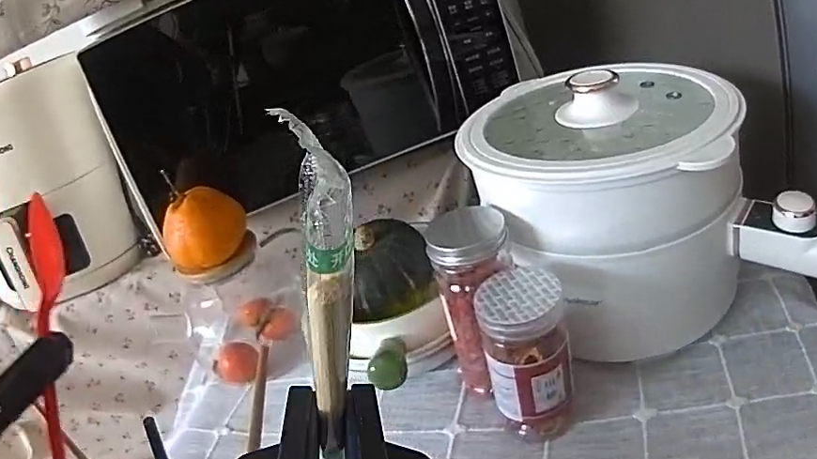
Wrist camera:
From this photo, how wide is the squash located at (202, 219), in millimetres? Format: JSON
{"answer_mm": 76}
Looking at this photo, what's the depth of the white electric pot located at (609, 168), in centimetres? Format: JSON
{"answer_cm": 32.1}
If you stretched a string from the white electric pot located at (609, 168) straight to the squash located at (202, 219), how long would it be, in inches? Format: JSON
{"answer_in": 13.1}
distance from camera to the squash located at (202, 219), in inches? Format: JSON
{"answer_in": 19.5}
